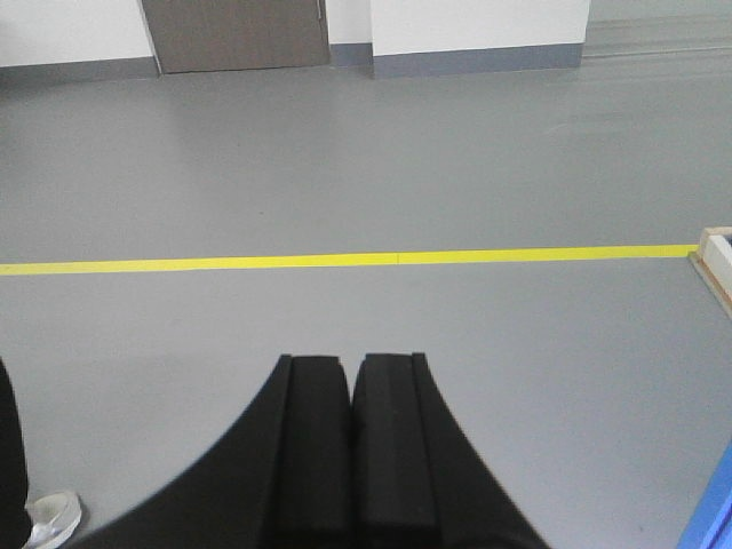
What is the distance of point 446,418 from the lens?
0.404ft

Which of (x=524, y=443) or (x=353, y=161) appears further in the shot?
(x=353, y=161)

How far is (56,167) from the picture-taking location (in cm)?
227.1

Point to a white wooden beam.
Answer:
(717, 257)

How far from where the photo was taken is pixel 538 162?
1.936 meters

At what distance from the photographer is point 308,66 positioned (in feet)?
9.676

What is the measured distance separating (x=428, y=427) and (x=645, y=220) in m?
1.721

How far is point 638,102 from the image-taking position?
2245 millimetres

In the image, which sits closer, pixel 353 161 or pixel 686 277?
pixel 686 277

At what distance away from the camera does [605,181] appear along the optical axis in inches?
71.17

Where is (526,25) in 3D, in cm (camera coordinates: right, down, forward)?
(77.5, -99.4, 253.7)

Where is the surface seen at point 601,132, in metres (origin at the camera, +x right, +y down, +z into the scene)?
(0.903, -0.427, 2.074)

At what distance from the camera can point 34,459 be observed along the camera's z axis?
1.159 meters

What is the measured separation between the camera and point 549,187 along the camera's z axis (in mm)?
1813

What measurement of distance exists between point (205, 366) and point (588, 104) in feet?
5.907

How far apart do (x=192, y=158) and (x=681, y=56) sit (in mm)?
2199

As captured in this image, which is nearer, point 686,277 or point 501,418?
point 501,418

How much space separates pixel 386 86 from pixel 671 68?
1238 millimetres
